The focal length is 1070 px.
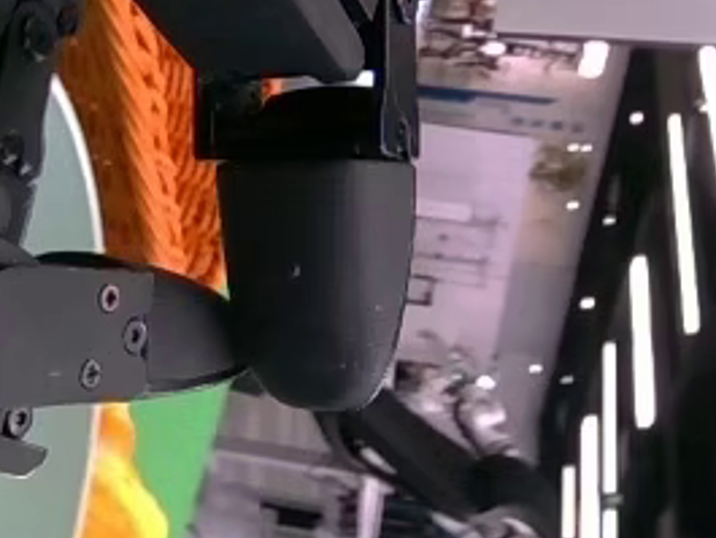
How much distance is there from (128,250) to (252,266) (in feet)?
0.809

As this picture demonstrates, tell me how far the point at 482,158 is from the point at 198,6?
257.31 inches

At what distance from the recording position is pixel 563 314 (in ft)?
22.205

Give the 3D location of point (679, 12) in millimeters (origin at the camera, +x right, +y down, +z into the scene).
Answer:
(426, -342, 1416)

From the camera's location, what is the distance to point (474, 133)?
256.79 inches

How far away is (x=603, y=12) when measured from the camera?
142.0 centimetres

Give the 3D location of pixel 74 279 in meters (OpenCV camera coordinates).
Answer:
(-0.031, 0.001, 0.114)

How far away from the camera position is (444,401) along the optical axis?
2.655m

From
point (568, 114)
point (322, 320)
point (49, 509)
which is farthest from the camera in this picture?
point (568, 114)

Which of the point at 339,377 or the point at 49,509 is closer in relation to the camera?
the point at 339,377

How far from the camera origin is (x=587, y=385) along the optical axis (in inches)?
266.00

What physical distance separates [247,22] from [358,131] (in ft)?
0.076

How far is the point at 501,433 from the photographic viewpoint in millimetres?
2610

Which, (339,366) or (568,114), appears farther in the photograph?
(568,114)

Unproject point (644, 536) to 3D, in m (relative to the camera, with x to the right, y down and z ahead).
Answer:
(1.725, 1.610, 6.716)

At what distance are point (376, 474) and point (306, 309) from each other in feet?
7.016

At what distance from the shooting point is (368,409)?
7.096ft

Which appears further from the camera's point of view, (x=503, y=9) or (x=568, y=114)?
(x=568, y=114)

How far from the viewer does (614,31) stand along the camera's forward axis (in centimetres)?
139.8

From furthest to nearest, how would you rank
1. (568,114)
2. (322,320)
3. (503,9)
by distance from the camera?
1. (568,114)
2. (503,9)
3. (322,320)

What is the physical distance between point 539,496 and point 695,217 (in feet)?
14.950

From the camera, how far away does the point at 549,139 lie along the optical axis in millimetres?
6537

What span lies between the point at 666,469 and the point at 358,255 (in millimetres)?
6872
